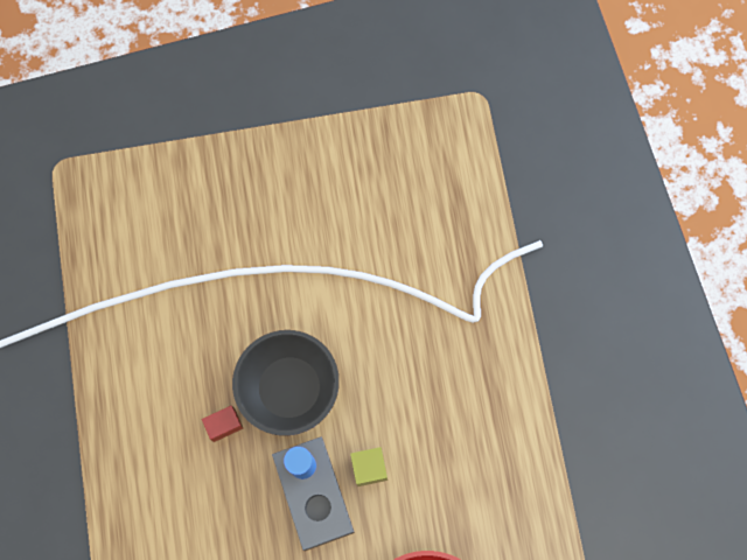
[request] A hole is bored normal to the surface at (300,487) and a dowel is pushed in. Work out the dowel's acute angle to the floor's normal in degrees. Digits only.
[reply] 0
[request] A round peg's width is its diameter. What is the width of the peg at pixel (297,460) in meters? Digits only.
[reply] 0.022
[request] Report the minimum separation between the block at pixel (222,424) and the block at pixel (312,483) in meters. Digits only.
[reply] 0.036
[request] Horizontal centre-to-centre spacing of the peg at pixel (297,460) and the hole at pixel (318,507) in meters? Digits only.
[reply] 0.036
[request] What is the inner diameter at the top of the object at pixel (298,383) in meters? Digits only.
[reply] 0.081
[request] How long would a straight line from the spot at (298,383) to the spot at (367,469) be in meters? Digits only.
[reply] 0.097
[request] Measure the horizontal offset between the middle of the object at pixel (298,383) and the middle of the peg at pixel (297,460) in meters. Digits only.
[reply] 0.069
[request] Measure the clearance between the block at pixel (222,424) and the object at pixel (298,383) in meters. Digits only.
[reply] 0.008
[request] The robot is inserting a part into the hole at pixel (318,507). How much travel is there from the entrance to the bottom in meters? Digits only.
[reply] 0.015
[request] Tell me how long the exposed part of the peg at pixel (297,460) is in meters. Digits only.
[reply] 0.041
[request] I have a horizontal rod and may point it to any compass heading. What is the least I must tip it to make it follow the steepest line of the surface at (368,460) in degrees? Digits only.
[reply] 0
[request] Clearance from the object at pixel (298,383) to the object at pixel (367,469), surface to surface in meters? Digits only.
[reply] 0.035
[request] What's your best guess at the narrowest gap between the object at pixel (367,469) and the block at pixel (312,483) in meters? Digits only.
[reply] 0.015
